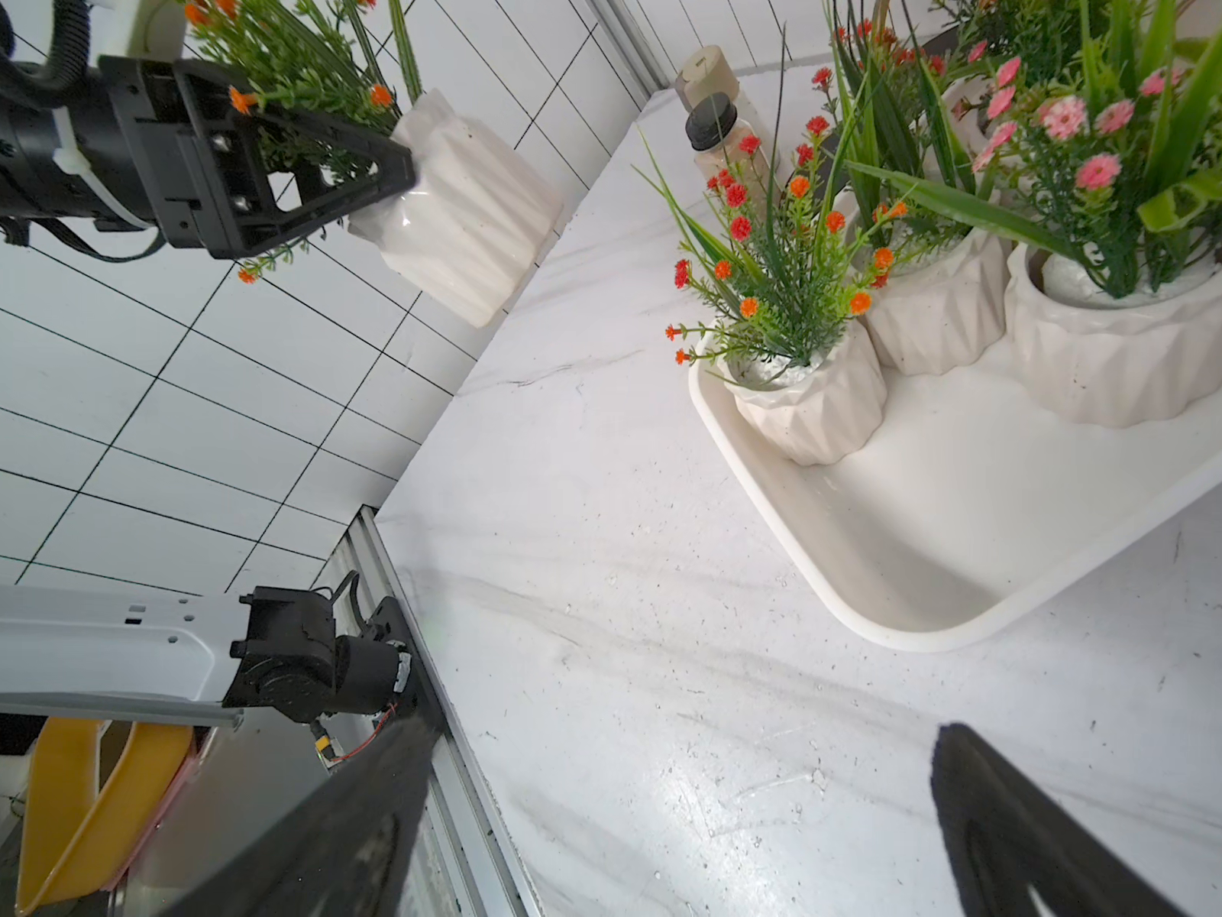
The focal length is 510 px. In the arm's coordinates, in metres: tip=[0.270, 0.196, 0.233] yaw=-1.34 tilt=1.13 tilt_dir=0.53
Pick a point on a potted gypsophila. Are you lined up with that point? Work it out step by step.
Potted gypsophila: at (782, 341)
Going straight down, the gripper lands at: (913, 794)
Error right in the image ~ -0.005 m
Error up in the image ~ 0.196 m
Image right, in the arm's axes = (cos(yaw), sin(yaw)) = (cos(-1.34), sin(-1.34)) = (0.229, -0.973)
Image up, in the arm's axes = (-sin(yaw), cos(yaw)) = (0.973, 0.229)
Move = error right * image right + error up * image up = -0.005 * (0.229, -0.973) + 0.196 * (0.973, 0.229) = (0.190, 0.050) m
New position = tip + move = (0.270, 0.196) + (0.190, 0.050) = (0.460, 0.246) m
Distance to move = sqrt(0.190**2 + 0.050**2) = 0.196 m
Lined up (within 0.02 m)? 0.196 >= 0.02, so no
